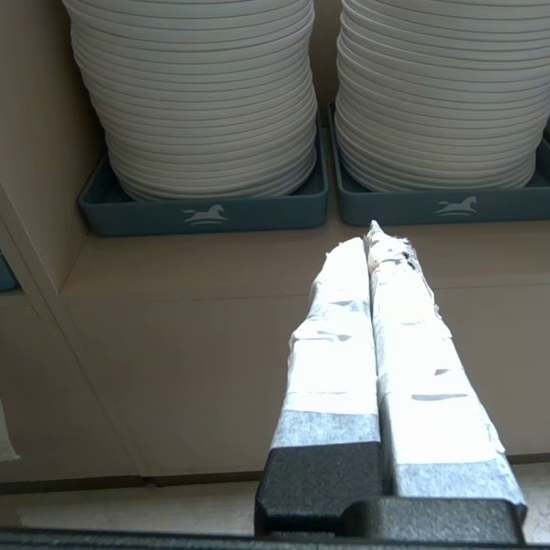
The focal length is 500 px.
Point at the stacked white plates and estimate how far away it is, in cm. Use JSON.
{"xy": [202, 92], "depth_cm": 43.6}
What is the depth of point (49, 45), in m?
0.45
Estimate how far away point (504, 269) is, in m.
0.47
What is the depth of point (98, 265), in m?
0.48
